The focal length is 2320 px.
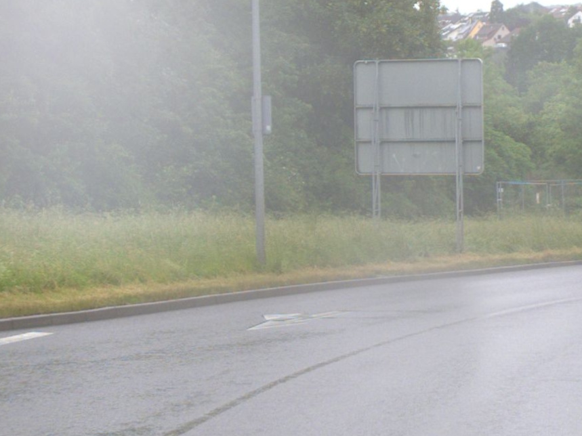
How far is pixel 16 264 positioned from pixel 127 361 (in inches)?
312

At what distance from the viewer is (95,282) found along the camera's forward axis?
3109cm

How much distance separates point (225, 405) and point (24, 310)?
30.2ft

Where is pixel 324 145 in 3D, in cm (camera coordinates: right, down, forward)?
(108, -232, 7516)

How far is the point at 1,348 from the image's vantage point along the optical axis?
22.9 metres

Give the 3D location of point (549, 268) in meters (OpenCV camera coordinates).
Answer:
(5.63, 1.09, 50.54)

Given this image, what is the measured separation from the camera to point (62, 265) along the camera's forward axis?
101 ft

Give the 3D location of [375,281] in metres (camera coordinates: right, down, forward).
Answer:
(1.45, 1.08, 39.54)

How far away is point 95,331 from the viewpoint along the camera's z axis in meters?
25.8

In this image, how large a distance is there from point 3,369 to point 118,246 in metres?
17.1

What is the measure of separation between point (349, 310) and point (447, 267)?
12853 millimetres

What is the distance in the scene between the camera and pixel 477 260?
46890mm

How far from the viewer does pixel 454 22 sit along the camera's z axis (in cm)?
7981

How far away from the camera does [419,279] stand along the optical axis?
42235 mm

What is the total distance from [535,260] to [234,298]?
1899cm

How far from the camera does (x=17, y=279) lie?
1138 inches

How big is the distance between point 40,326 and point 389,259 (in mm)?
19185

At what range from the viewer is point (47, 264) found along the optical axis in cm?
3012
